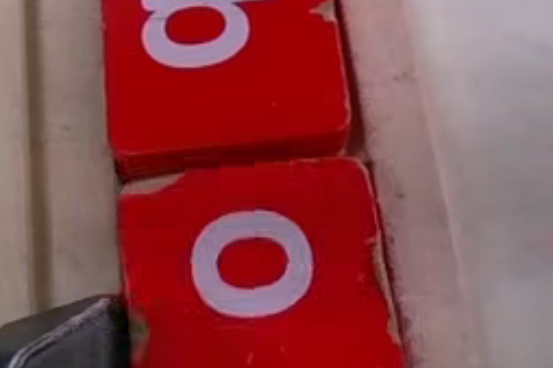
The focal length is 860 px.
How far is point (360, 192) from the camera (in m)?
0.104
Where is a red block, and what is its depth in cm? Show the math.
Pixel: (260, 305)
Edges: (129, 309), (384, 275)
Size in pixels = √((384 − 129)² + (309 − 275)²) = 257 px
Physical size ≈ 2.9 cm
Distance = focal length × physical size / size in pixels = 860 × 2.9 / 257 = 9.7 cm
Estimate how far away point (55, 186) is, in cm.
10.7
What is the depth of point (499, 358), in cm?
10.8
